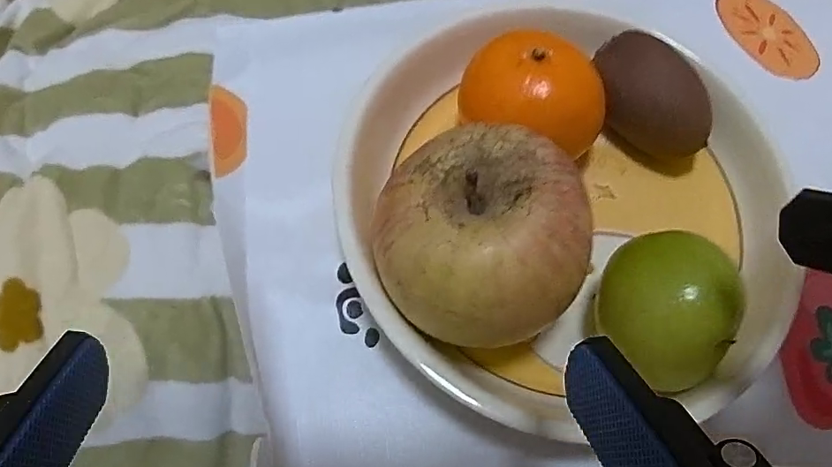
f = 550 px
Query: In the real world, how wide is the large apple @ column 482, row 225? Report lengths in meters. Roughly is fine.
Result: Around 0.07 meters.
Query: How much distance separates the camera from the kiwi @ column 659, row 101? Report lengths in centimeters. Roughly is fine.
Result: Around 20 centimeters.
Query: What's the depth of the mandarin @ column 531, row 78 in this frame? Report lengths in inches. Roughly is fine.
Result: Around 8 inches.
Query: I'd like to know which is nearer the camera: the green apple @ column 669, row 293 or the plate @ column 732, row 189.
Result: The green apple.
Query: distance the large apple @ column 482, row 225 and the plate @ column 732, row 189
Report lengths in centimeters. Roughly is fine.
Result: Around 15 centimeters.
